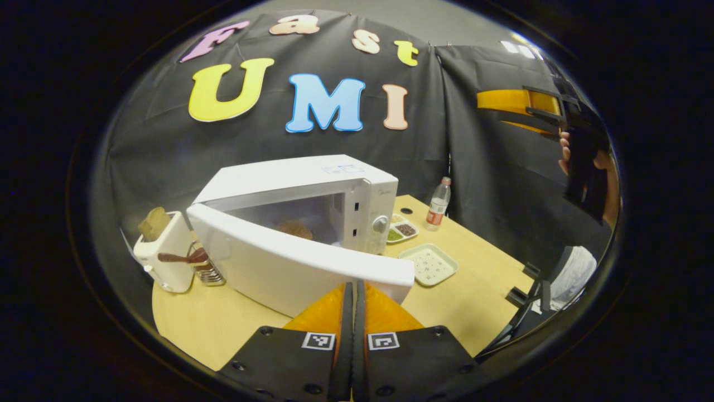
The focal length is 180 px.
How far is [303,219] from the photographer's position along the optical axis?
21.74 inches

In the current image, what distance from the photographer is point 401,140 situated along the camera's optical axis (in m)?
0.914

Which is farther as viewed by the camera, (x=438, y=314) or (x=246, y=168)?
(x=246, y=168)

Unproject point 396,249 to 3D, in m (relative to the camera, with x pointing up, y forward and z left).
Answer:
(-0.170, 0.556, -0.131)

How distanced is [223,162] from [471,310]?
0.946 meters

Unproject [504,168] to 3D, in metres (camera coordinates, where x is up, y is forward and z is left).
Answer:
(0.236, 0.755, -0.862)

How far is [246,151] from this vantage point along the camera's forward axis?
1.809ft

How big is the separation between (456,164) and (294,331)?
43.79 inches

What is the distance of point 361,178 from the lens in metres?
0.374

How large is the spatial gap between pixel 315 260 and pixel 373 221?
0.294 m

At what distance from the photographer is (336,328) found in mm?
75

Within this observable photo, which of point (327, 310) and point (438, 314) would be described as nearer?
point (327, 310)

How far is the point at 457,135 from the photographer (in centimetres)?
87.4

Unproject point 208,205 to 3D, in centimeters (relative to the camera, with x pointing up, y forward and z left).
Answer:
(-0.3, 23.2, 25.9)

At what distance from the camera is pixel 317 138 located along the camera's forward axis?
0.694 metres

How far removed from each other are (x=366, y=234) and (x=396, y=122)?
0.733 m

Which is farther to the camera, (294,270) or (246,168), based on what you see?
(246,168)

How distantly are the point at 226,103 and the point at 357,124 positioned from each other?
0.583m

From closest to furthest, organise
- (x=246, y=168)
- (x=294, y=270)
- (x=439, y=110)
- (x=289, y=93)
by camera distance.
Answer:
(x=294, y=270) → (x=246, y=168) → (x=289, y=93) → (x=439, y=110)

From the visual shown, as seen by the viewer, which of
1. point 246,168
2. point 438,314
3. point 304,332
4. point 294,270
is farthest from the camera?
point 246,168

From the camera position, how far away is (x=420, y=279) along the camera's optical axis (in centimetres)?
41.8

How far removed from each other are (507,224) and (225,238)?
1.267m

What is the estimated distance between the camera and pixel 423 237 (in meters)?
0.621
